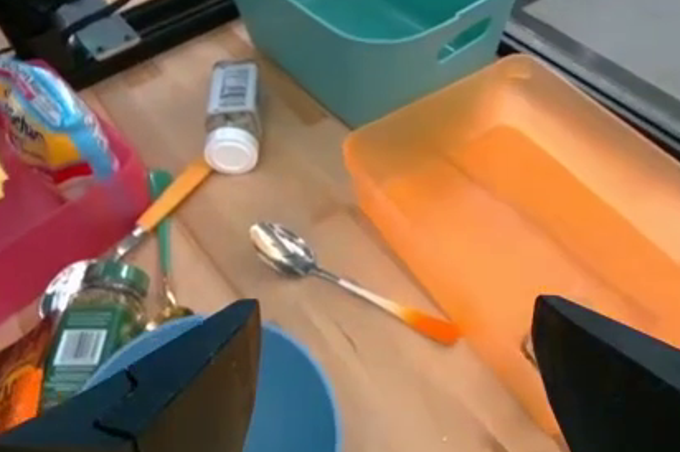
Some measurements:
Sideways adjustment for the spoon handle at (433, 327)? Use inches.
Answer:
Something like 1.6in to the right.
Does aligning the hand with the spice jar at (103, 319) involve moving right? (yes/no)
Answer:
No.
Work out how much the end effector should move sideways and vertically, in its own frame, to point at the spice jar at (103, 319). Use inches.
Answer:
It's 7.0in to the left and 4.7in down.
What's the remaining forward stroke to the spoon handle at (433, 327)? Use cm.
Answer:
23.5cm ahead.
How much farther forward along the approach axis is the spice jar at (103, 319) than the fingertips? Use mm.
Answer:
Around 211mm to go.
